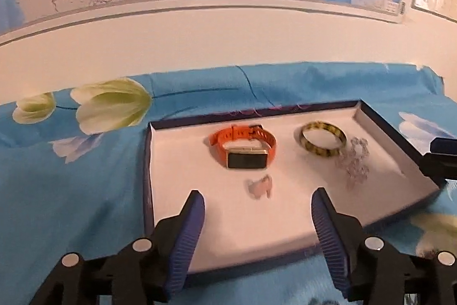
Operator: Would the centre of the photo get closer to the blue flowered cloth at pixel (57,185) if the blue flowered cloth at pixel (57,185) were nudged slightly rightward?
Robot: Yes.
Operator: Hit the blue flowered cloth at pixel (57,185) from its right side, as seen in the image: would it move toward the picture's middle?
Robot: No.
